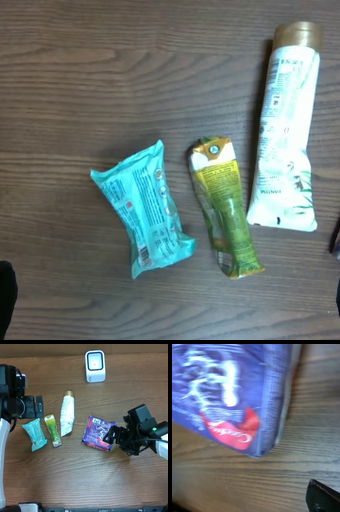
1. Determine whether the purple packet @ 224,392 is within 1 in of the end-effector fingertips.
no
